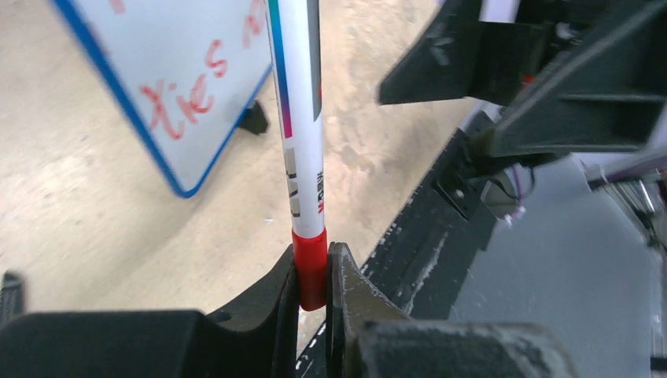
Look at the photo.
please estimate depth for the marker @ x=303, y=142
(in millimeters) About 79mm
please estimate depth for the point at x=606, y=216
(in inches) About 26.2in
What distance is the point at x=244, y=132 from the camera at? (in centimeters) About 31.7cm
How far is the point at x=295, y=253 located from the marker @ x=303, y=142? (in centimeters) About 4.1cm
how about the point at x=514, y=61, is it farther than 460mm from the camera Nope
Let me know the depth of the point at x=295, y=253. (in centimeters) About 10.6cm
